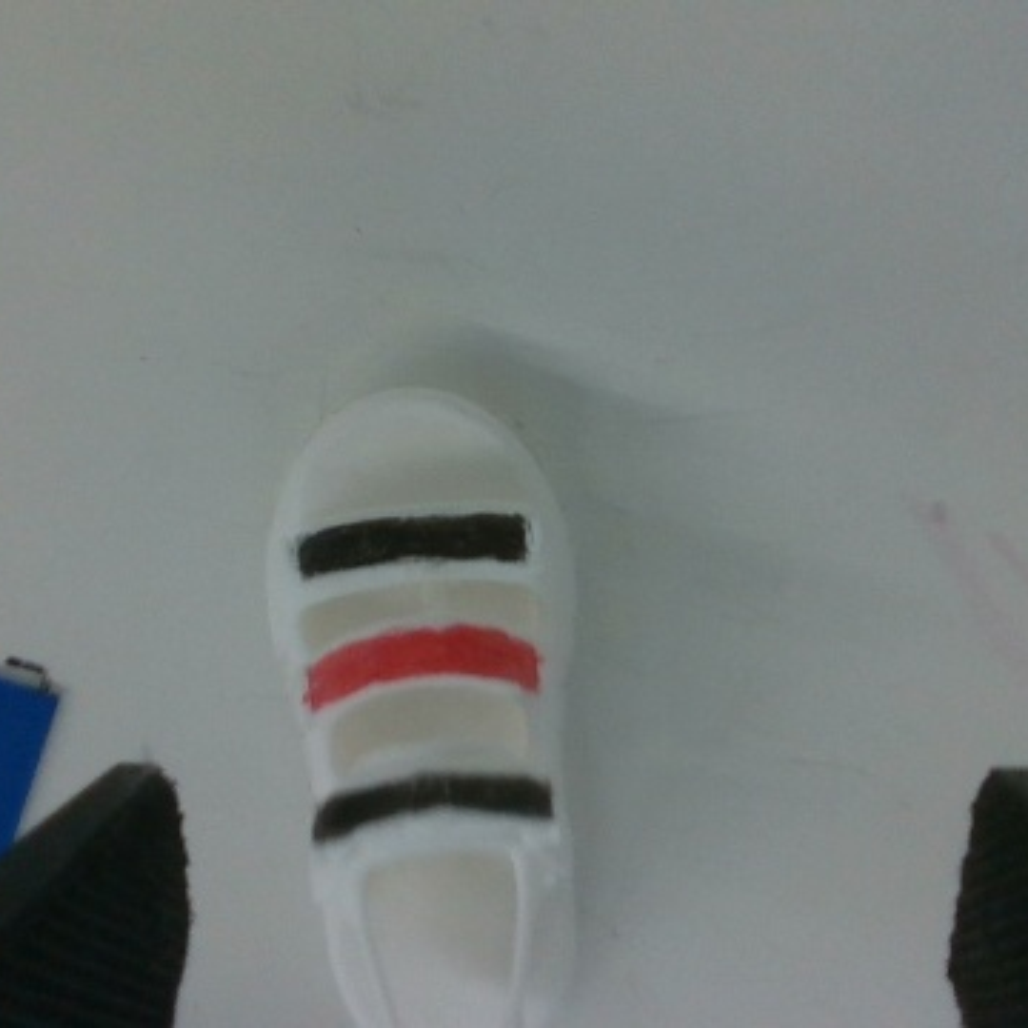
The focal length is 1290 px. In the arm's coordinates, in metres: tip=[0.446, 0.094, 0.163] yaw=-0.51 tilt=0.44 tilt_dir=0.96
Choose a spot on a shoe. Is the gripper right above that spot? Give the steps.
Shoe: pixel (421, 572)
Going straight down, the gripper lands at: (516, 769)
Error right in the image ≈ -0.015 m
Error up in the image ≈ 0.032 m
Image right, in the arm's axes = (cos(yaw), sin(yaw)) = (cos(-0.51), sin(-0.51)) = (0.873, -0.488)
Image up, in the arm's axes = (-sin(yaw), cos(yaw)) = (0.488, 0.873)
Move = error right × image right + error up × image up = -0.015 × (0.873, -0.488) + 0.032 × (0.488, 0.873) = (0.003, 0.035) m
Goal = tip + move = (0.446, 0.094) + (0.003, 0.035) = (0.449, 0.129) m
Length of the move = √(0.003² + 0.035²) = 0.035 m
Lined up (within 0.02 m)? 0.035 ≥ 0.02, so no
